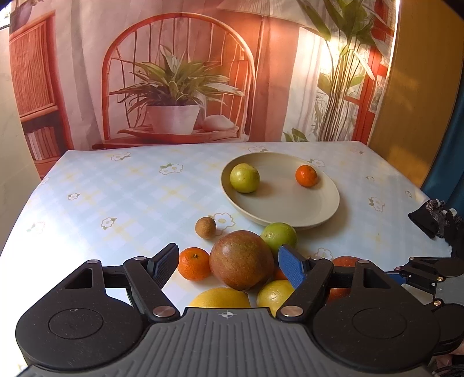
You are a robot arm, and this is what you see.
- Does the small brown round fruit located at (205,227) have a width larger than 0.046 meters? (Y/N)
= N
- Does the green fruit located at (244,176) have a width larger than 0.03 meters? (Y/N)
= Y
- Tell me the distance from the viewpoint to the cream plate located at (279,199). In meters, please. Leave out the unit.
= 0.339
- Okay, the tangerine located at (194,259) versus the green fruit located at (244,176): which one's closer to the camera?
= tangerine
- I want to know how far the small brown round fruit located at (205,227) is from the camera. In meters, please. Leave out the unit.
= 0.261
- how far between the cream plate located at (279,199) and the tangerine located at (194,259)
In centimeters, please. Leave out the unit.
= 18.1
